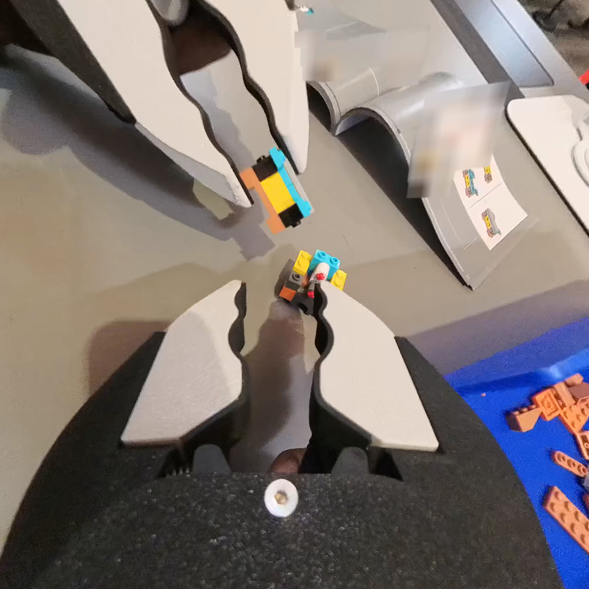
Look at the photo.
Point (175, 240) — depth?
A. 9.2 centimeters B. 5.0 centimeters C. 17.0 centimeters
C
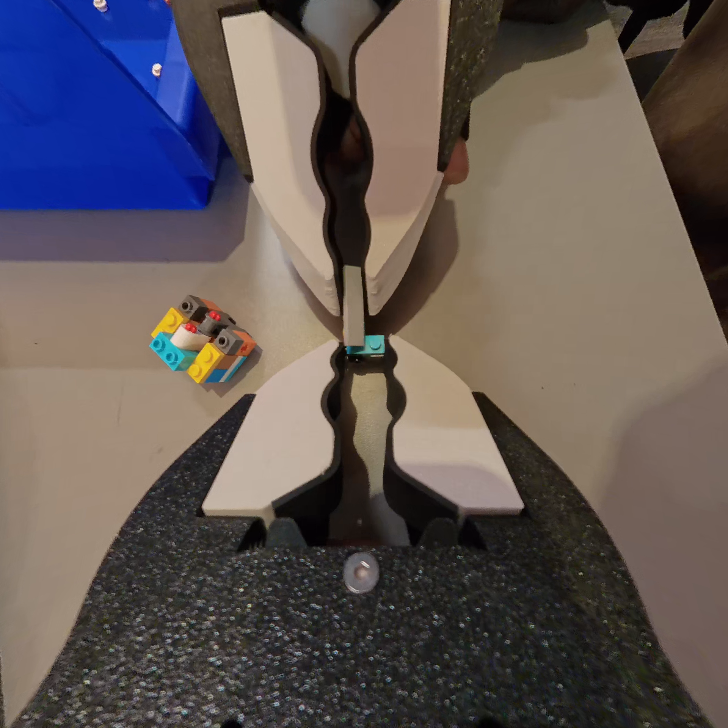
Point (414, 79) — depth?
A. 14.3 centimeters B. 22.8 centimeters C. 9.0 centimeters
C
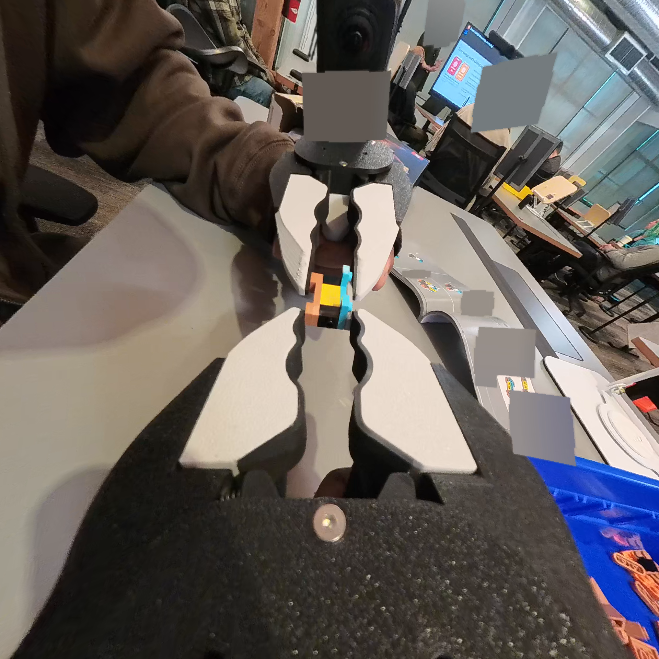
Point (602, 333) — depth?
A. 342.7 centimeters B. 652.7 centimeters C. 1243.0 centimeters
A
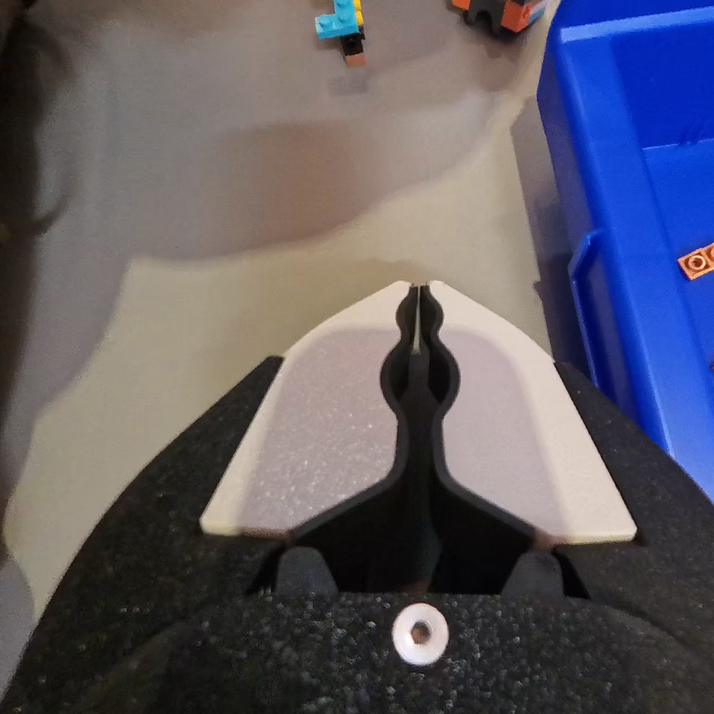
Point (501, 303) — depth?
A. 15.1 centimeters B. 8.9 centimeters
A
